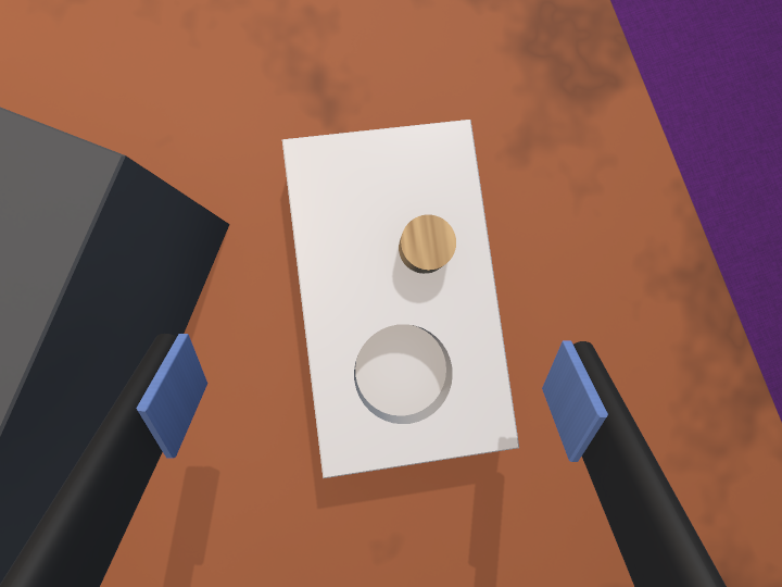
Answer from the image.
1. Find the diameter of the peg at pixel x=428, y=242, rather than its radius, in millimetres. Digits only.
17
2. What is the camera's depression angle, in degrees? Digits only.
86
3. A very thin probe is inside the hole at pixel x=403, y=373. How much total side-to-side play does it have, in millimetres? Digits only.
33
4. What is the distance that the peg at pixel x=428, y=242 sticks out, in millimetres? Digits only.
11
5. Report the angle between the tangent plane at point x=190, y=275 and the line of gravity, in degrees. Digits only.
0
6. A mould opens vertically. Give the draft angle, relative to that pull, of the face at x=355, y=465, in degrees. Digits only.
89
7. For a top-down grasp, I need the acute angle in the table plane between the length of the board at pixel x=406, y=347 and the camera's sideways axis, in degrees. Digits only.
82
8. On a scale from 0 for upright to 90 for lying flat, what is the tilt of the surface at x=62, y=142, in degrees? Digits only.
90
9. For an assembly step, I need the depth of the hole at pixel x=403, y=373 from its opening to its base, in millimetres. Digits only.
11
